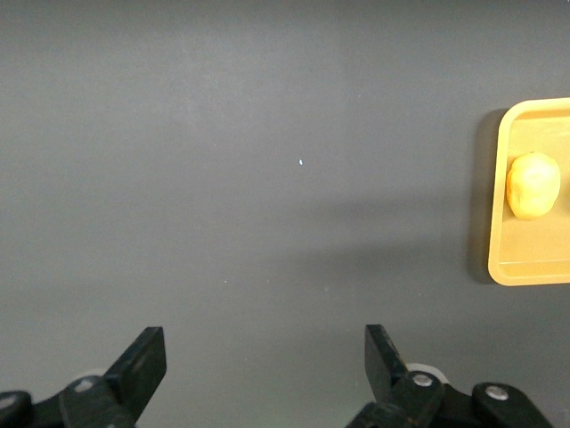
Query: From this vantage point, how far off is the potato @ <533, 185> in inches? Answer in JSON.
Result: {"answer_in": 17.8}
Query: distance camera the tray @ <499, 267>
I need it in inches. Answer in JSON.
Result: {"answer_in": 20.0}
Query: How far off is the point at <506, 227> from whoever took this picture in inches? Answer in JSON.
Result: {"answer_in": 20.2}
